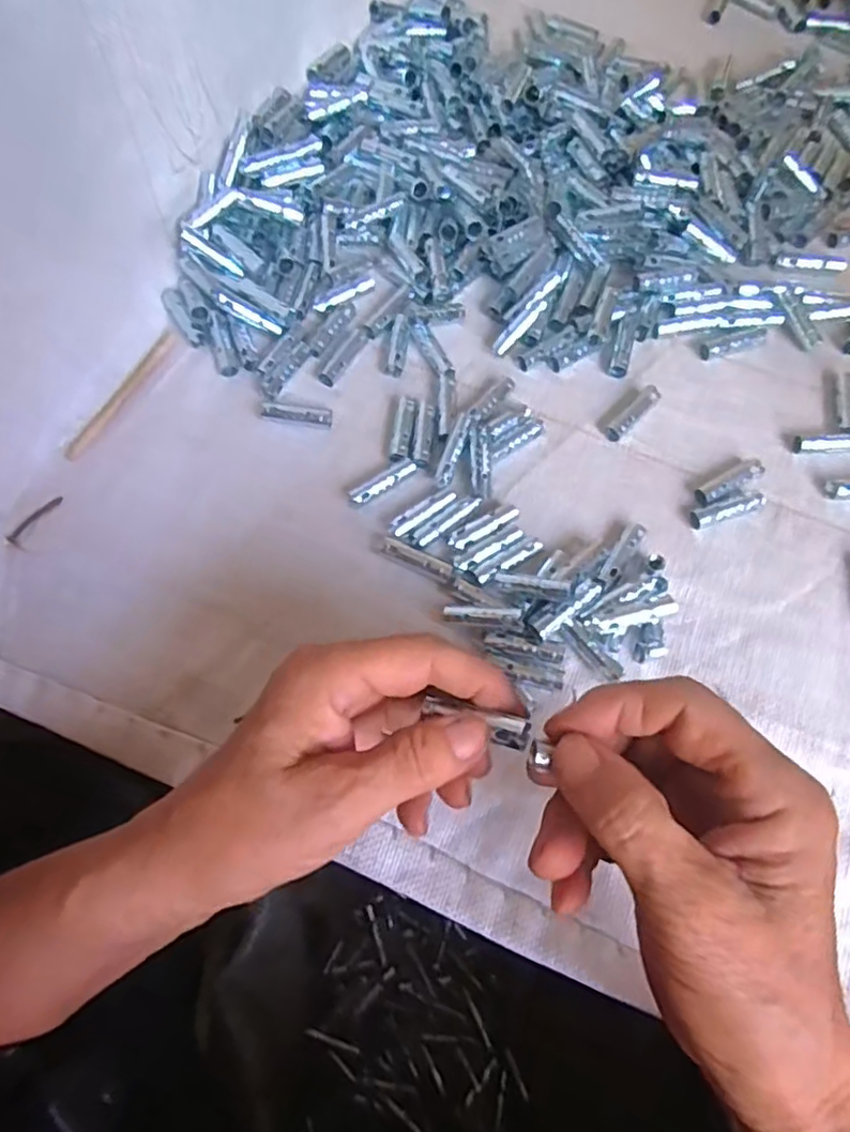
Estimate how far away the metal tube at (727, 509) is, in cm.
35.7
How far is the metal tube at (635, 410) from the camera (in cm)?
37.6
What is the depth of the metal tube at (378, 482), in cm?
35.9
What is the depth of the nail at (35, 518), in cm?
35.4
